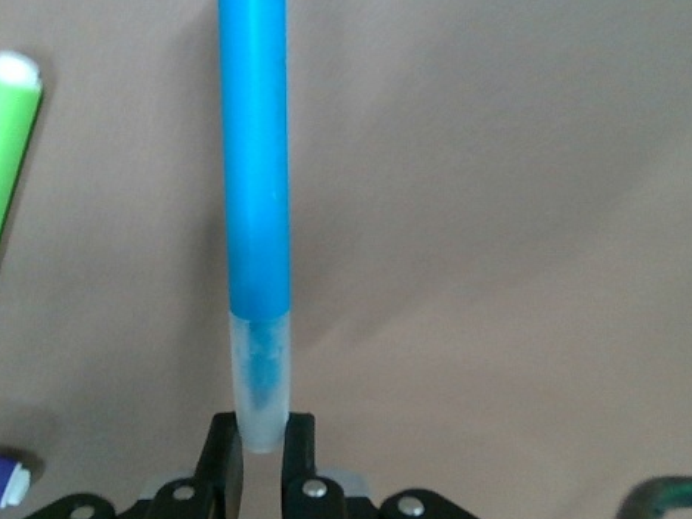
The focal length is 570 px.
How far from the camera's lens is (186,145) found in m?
0.180

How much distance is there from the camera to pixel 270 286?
5.22 inches

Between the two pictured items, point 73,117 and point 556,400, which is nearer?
point 73,117

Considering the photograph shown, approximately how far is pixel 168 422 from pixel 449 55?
163 millimetres

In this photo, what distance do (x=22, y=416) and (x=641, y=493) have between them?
0.219 m

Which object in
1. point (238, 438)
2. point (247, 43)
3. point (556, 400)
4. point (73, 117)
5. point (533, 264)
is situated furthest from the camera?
point (556, 400)

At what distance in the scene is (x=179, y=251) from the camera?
190 mm

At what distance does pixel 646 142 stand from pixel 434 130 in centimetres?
8.3

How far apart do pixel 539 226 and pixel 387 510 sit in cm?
13.7

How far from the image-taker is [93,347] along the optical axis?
192 mm

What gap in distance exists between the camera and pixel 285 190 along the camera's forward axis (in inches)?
5.13

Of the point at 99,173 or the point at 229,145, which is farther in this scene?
the point at 99,173

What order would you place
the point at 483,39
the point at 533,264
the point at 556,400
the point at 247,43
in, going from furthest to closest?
the point at 556,400 > the point at 533,264 > the point at 483,39 > the point at 247,43

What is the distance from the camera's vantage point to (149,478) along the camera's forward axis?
212mm

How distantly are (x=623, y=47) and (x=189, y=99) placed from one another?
15.1 centimetres

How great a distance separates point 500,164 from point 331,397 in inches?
4.18

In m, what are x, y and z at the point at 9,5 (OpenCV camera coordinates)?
(-0.099, -0.075, 0.157)

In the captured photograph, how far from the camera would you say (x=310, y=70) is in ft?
0.598

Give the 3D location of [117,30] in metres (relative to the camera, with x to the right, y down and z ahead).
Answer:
(-0.070, -0.070, 0.166)

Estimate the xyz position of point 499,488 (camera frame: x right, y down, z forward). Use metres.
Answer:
(0.064, 0.097, 0.251)

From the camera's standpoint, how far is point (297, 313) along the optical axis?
0.676 ft

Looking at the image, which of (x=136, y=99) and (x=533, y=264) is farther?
(x=533, y=264)

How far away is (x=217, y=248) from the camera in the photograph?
19.2cm
